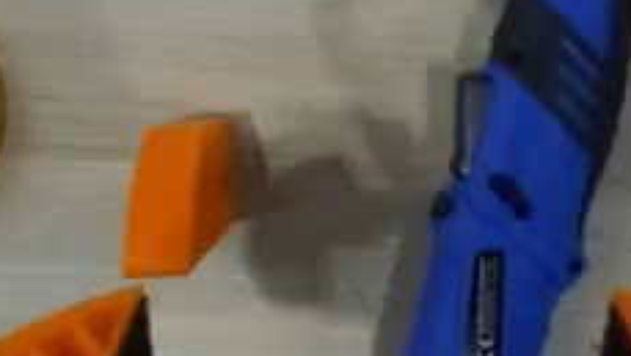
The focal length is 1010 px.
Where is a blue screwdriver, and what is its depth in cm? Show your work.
Pixel: (538, 103)
Edge pixels: (431, 223), (583, 260)
Apparent size = sqrt((583 - 431)^2 + (260 - 223)^2) = 156 px
Real size: about 5.3 cm
Depth = focal length * real size / apparent size = 1010 * 5.3 / 156 = 34.3 cm
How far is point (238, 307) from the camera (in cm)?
37.9
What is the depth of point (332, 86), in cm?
36.1
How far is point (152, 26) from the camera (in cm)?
35.9
